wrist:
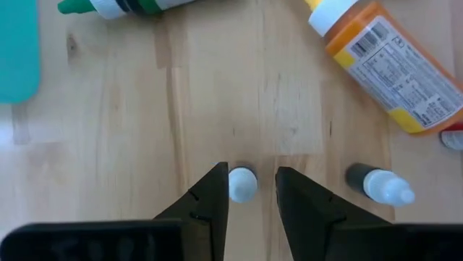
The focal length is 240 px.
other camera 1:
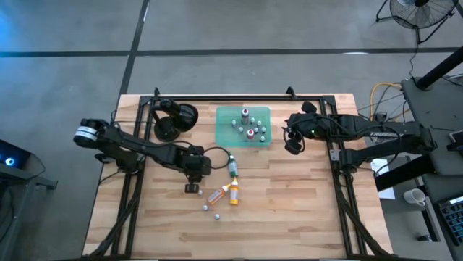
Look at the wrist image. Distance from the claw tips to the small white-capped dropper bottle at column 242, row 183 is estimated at 0.023 m.
